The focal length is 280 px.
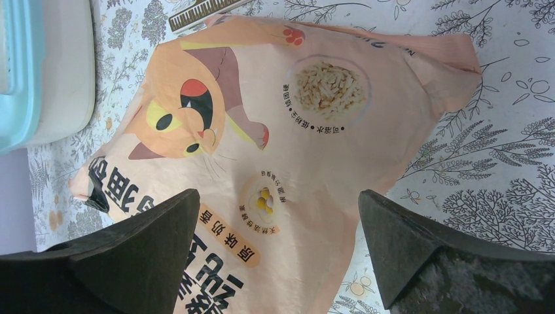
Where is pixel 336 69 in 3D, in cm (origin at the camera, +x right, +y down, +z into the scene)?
(3.2, -5.1, 16.0)

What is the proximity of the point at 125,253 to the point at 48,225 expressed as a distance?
71.9 cm

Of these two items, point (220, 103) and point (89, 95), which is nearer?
point (220, 103)

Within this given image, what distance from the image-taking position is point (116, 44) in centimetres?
42.4

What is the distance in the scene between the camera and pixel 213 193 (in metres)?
0.167

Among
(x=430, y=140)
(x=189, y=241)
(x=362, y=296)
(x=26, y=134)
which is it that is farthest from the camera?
(x=26, y=134)

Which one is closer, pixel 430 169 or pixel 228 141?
pixel 228 141

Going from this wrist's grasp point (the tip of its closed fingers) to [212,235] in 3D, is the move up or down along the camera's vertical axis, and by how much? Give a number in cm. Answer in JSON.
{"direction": "down", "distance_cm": 2.6}

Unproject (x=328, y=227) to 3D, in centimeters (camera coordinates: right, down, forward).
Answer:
(2.8, 3.9, 16.4)

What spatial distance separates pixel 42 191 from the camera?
2.042 feet

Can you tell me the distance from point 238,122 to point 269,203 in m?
0.050

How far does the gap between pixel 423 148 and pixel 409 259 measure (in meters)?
0.132

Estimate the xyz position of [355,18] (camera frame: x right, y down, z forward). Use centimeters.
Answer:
(6.0, -11.3, 22.5)

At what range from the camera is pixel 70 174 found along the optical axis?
53.8 centimetres

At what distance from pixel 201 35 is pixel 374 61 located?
0.347 feet

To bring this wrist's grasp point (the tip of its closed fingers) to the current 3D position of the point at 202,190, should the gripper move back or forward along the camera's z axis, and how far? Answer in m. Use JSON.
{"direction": "forward", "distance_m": 0.019}

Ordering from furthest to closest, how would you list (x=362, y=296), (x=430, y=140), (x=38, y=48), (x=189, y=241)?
1. (x=38, y=48)
2. (x=362, y=296)
3. (x=430, y=140)
4. (x=189, y=241)

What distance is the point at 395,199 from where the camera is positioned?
214 millimetres

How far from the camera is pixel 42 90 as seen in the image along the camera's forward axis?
14.92 inches

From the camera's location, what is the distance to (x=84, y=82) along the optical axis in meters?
0.435

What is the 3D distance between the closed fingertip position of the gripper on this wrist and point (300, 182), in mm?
17

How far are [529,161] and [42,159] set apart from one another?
31.90 inches

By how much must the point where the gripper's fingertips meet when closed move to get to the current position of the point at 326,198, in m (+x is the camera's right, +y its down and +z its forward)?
(0.027, 0.004, 0.015)

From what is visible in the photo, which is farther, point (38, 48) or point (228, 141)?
point (38, 48)

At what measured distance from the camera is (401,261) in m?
0.098

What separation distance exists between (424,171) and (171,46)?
7.55 inches

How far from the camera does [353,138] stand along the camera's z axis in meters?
0.161
